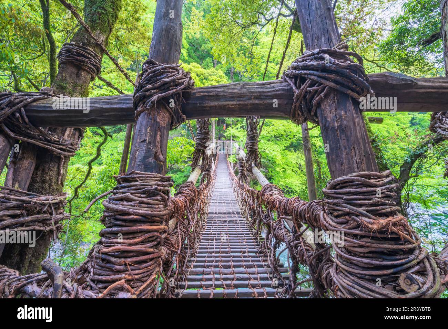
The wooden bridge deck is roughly 6.0 feet across.
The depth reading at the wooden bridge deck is 14.5 feet.
